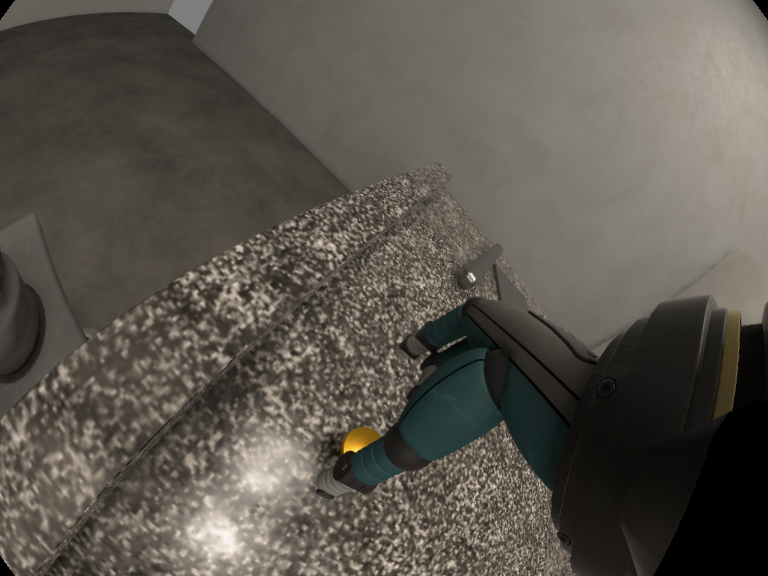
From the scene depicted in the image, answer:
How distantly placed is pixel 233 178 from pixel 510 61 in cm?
204.3

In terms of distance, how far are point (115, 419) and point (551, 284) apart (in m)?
2.496

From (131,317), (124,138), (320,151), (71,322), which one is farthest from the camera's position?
(320,151)

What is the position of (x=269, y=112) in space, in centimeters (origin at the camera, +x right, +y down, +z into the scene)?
(-111.5, -170.9, 222.3)

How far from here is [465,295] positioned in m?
0.700

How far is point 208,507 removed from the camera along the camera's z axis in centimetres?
16.2

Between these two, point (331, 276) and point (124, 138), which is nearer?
point (331, 276)

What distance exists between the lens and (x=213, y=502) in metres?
0.168

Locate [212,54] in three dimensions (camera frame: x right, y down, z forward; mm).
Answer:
(-2000, -2723, 2045)

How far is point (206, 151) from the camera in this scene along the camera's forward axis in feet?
4.816

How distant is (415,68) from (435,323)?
2.243m

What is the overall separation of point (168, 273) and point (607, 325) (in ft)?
10.340

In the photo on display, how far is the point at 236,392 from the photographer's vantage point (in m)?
0.245

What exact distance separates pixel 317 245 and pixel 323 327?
0.353 ft

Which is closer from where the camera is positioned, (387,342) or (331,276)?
(331,276)

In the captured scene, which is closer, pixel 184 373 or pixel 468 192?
pixel 184 373

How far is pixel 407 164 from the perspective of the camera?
2.060m

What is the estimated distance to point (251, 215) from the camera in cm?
148.8

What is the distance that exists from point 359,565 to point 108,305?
3.965 feet

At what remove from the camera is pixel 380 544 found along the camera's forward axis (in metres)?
0.234

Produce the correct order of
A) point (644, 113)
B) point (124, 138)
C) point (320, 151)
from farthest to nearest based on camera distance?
point (320, 151) → point (644, 113) → point (124, 138)

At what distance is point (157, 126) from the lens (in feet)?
4.101

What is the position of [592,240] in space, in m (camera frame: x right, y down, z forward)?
(1.612, -0.367, 1.747)
